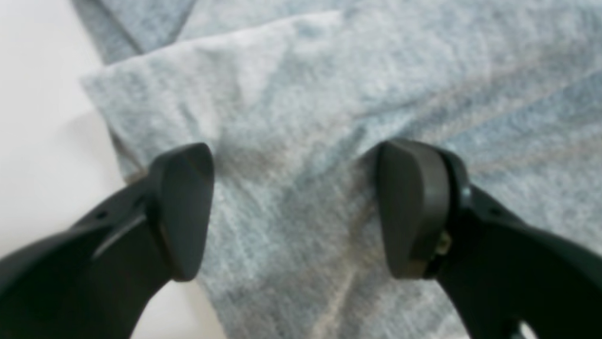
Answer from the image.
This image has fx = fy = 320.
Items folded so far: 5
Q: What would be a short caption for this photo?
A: Gripper fingers at a crumpled cloth
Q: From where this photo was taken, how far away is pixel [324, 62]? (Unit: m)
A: Maybe 0.110m.
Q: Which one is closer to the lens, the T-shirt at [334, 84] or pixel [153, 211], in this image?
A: That's pixel [153, 211].
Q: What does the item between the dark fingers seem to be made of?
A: Soft, heathered knit fabric
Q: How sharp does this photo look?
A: It is rather soft and blurry, especially toward the edges.
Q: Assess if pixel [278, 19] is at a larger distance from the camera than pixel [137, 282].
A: Yes.
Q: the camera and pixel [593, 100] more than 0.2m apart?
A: No.
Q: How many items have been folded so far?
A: 5 items
